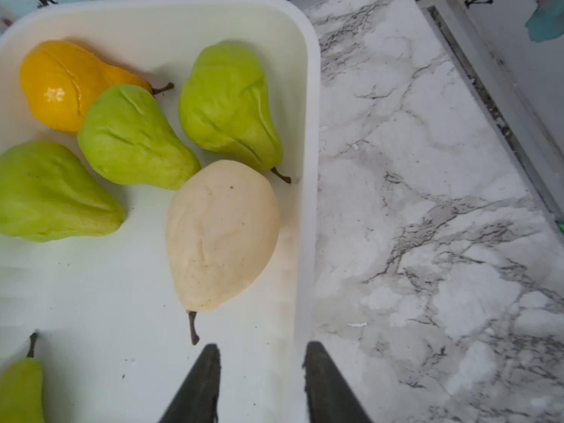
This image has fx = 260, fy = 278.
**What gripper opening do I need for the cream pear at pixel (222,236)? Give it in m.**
Maybe 0.078 meters.

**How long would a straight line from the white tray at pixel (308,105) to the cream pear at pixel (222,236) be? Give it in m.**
About 0.085 meters apart.

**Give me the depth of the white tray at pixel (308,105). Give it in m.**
It's 0.147 meters away.

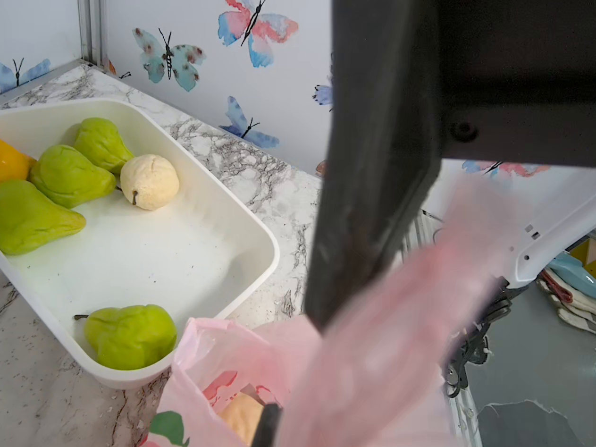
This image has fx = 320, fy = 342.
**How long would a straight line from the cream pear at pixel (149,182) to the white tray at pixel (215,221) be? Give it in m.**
About 0.100 meters apart.

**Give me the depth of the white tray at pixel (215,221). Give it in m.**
It's 0.455 meters away.

